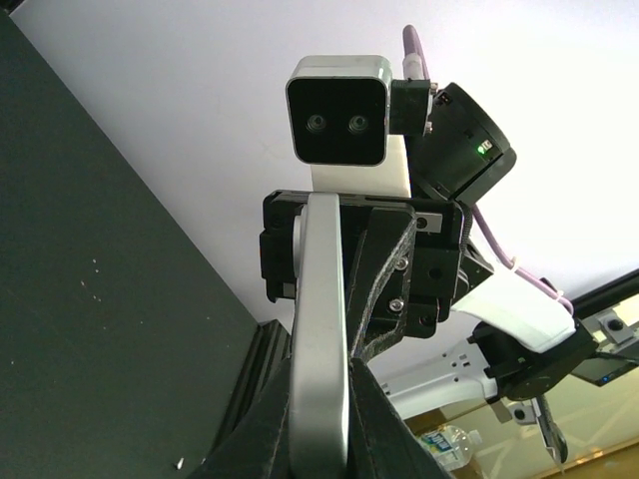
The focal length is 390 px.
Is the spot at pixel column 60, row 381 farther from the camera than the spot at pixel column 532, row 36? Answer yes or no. No
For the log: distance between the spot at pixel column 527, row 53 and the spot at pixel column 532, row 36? Somewhere around 1 inch.
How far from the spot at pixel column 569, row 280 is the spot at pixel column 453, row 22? That's roughly 21 inches.
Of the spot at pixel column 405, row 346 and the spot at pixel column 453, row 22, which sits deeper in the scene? That would be the spot at pixel column 405, row 346.
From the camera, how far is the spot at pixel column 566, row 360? The depth is 17 inches.
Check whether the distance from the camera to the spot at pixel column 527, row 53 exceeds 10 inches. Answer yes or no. Yes
